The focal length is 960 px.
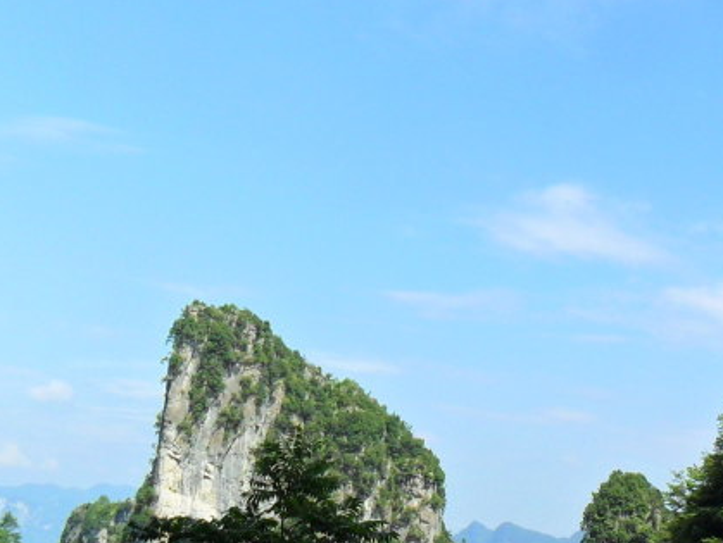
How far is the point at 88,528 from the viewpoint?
55.2 meters

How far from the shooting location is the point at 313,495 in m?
10.4

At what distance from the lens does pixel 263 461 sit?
10.5m

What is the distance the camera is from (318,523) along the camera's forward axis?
10197 millimetres

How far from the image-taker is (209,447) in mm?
50652

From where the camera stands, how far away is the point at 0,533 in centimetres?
3979

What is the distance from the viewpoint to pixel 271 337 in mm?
53470

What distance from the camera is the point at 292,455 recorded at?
1068cm
